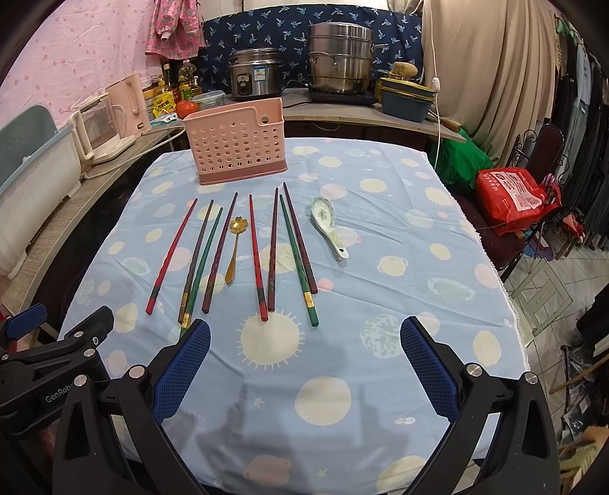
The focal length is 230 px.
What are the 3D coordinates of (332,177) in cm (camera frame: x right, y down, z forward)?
(5.0, -15.2, 43.9)

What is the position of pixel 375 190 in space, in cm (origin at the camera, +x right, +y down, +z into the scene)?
(12.6, -11.8, 40.6)

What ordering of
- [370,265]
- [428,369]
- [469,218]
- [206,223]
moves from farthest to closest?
[469,218], [206,223], [370,265], [428,369]

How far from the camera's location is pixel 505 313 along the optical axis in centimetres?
23.2

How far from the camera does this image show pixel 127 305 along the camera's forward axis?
0.25m

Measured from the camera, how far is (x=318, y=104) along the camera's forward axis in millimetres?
799

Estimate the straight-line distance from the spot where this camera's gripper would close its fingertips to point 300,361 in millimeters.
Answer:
109

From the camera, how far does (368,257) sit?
11.91 inches

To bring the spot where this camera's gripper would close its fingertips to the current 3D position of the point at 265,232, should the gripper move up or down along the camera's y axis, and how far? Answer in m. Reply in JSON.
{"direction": "up", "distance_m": 0.070}

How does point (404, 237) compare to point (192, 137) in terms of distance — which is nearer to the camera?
point (404, 237)

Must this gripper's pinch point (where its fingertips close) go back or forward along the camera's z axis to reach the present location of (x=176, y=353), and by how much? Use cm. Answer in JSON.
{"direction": "back", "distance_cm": 5.3}

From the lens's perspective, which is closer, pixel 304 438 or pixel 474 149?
pixel 304 438

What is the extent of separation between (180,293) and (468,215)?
3.381ft

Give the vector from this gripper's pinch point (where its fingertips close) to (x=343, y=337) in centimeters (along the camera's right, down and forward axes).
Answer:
(3.7, 4.7, 10.2)

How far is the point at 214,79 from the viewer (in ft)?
3.35

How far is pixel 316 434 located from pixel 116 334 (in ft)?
0.88

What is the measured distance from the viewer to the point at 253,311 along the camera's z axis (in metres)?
0.25

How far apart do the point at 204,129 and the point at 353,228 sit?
31.9cm

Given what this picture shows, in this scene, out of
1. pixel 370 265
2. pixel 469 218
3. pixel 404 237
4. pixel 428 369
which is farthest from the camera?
pixel 469 218

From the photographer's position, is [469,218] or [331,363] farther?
[469,218]

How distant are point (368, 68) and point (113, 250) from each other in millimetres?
1043

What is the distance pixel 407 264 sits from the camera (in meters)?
0.29

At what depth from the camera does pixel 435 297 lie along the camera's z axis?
257 mm

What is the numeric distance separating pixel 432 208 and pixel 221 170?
1.338ft

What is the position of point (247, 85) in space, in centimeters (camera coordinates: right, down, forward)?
(-25.8, -74.2, 81.1)

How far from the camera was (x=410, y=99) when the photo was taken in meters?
0.64

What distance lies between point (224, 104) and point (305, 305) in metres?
1.04
